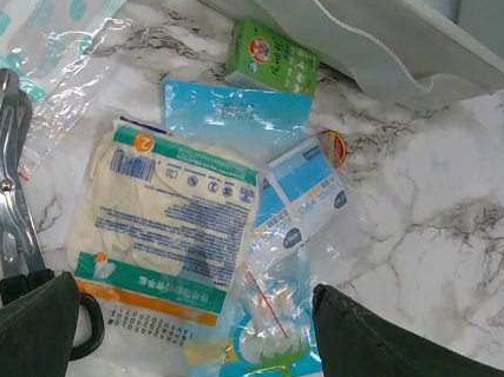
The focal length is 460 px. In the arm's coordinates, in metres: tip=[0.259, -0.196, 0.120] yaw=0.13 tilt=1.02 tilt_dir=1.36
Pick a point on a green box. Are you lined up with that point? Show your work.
Green box: at (268, 61)
Going straight down, the gripper lands at: (103, 284)
Error right in the image ≈ 0.093 m
Error up in the image ≈ 0.130 m
Image right, in the arm's axes = (cos(yaw), sin(yaw)) = (cos(0.13), sin(0.13)) = (0.992, 0.130)
Image up, in the arm's axes = (-sin(yaw), cos(yaw)) = (-0.130, 0.992)
Move = error right × image right + error up × image up = 0.093 × (0.992, 0.130) + 0.130 × (-0.130, 0.992) = (0.075, 0.141) m
Goal = tip + move = (0.259, -0.196) + (0.075, 0.141) = (0.334, -0.055) m
Length of the move = √(0.075² + 0.141²) = 0.160 m
Lined up (within 0.02 m)? 0.160 ≥ 0.02, so no
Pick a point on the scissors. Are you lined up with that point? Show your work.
Scissors: at (15, 232)
Going straight down, the gripper lands at: (103, 284)
Error right in the image ≈ -0.043 m
Error up in the image ≈ 0.026 m
Image right, in the arm's axes = (cos(yaw), sin(yaw)) = (cos(0.13), sin(0.13)) = (0.992, 0.130)
Image up, in the arm's axes = (-sin(yaw), cos(yaw)) = (-0.130, 0.992)
Move = error right × image right + error up × image up = -0.043 × (0.992, 0.130) + 0.026 × (-0.130, 0.992) = (-0.046, 0.020) m
Goal = tip + move = (0.259, -0.196) + (-0.046, 0.020) = (0.213, -0.176) m
Length of the move = √((-0.046)² + 0.020²) = 0.050 m
Lined up (within 0.02 m)? 0.050 ≥ 0.02, so no
